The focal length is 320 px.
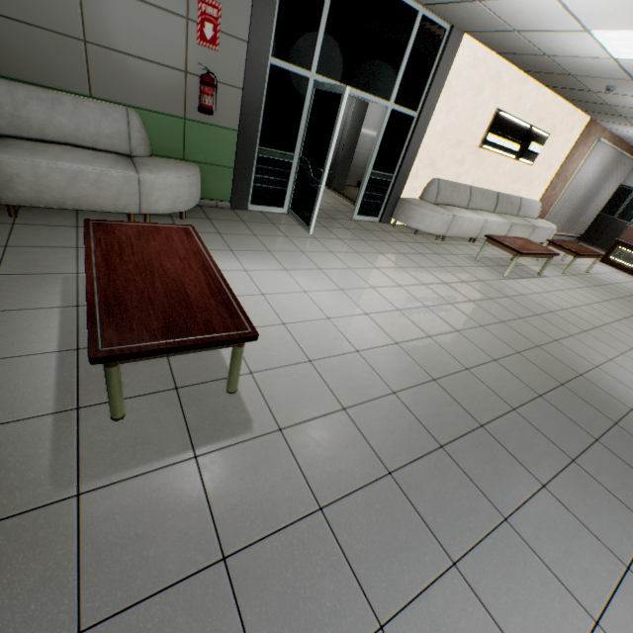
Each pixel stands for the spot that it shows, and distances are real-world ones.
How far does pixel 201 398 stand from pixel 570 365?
158 inches

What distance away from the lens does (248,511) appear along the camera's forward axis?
1.53 m

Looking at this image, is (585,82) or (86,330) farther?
(585,82)

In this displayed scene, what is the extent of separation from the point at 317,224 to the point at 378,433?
429 centimetres

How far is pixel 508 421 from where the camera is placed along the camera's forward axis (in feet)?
8.41

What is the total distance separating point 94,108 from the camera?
11.5 ft

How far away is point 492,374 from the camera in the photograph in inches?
121

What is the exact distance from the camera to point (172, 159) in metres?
4.18

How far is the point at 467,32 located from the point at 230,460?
23.3 ft

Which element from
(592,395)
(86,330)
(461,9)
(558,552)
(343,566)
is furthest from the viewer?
(461,9)

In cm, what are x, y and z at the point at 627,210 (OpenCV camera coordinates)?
(1110, -380, 1130)

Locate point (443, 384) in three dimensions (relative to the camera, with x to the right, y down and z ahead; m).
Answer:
(1.10, 0.59, 2.75)

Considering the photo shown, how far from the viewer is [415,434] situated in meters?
2.20

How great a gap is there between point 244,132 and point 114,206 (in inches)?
84.1

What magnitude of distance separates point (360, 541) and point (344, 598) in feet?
0.80

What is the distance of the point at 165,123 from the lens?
4.05 meters

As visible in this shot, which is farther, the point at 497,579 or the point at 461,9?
the point at 461,9

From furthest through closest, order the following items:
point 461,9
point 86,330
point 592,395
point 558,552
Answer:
point 461,9
point 592,395
point 86,330
point 558,552

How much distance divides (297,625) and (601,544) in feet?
6.16

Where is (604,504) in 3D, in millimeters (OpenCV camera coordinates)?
(1930, 1262, 2119)

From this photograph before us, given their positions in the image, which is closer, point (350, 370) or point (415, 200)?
point (350, 370)

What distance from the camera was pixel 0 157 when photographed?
2.87 m

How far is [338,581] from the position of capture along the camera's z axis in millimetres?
1394
